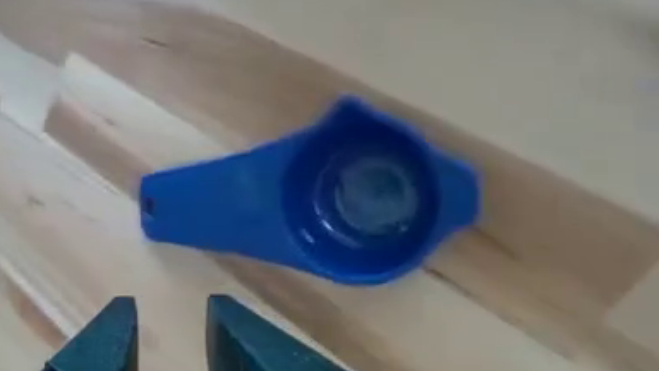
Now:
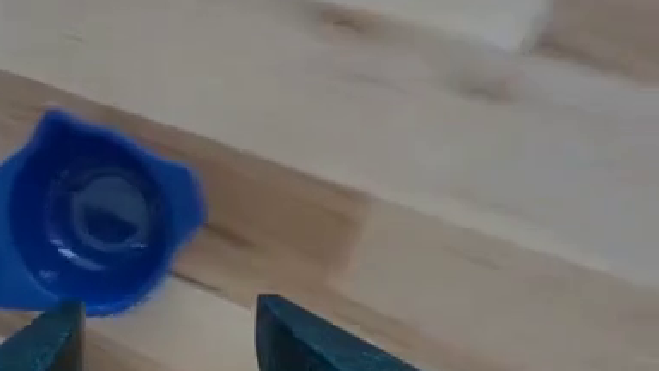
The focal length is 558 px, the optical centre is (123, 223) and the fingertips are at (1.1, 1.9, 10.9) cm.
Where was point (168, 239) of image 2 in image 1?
[429, 234]
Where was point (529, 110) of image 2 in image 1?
out of view
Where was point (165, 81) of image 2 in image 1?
[467, 86]
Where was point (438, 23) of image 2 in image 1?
out of view
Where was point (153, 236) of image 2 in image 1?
[414, 228]
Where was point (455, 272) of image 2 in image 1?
out of view
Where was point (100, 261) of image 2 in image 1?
[356, 239]
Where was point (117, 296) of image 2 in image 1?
[363, 273]
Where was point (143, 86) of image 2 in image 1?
[441, 87]
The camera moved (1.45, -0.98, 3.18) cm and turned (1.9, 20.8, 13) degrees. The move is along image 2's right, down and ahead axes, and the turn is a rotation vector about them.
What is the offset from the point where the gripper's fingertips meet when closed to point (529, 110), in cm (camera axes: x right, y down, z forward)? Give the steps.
In image 1: out of view, so can't triangulate
Depth ≈ 13.7 cm
Right of the camera = (x - centre x) · depth / focal length = (529 - 123) · 13.7 / 558 = 10.0 cm
Down from the camera = (y - centre y) · depth / focal length = (110 - 223) · 13.7 / 558 = -2.8 cm
From the fingertips = (right, down, depth) - fingertips = (10.0, -2.8, 13.7) - (1.1, 1.9, 10.9) = (8.9, -4.7, 2.8) cm
Would closing now pinch that exact spot? no
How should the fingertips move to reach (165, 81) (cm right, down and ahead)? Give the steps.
In image 1: (467, 86)
Lens distortion: small
Without the rotation = (467, 86) rotated by (-1.9, -20.8, -13) degrees = (199, 78)
Parallax in x = 199 - 165 = 34 px
Pixels from centre = 199 - 123 = 76 px
Depth = (focal length · move right - pixels from centre · move ahead) / parallax = (558 · 1.45 - 76 · 3.18) / 34 = (809.1 - 241.68) / 34 = 567.42 / 34 = 16.7 cm
Right of the camera = (x - centre x) · depth / focal length = (165 - 123) · 16.7 / 558 = 1.3 cm
Down from the camera = (y - centre y) · depth / focal length = (81 - 223) · 16.7 / 558 = -4.2 cm
From the fingertips = (right, down, depth) - fingertips = (1.3, -4.2, 16.7) - (1.1, 1.9, 10.9) = (0.2, -6.1, 5.8) cm
Would closing now pinch that exact spot? no
